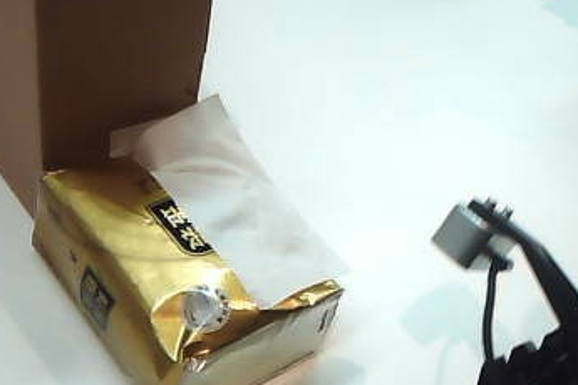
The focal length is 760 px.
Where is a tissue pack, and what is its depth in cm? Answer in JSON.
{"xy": [170, 308], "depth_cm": 35.0}
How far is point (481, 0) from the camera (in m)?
0.82
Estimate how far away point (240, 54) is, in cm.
60.9
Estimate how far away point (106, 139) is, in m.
0.40
